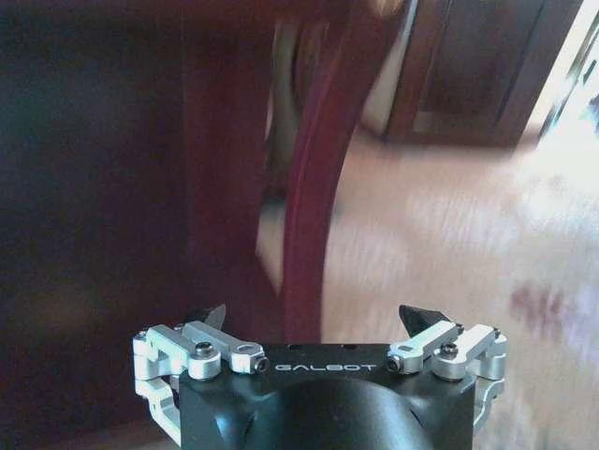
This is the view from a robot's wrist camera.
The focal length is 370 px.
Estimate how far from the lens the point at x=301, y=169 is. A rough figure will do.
Around 497 mm.

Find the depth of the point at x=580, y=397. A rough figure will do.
I'd say 812 mm.

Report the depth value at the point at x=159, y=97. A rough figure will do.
Depth: 692 mm.

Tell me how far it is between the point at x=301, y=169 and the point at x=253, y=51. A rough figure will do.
Estimated: 373 mm.

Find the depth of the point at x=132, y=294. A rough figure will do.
Approximately 771 mm.

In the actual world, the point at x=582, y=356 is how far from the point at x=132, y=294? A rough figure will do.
About 1088 mm, straight-line.

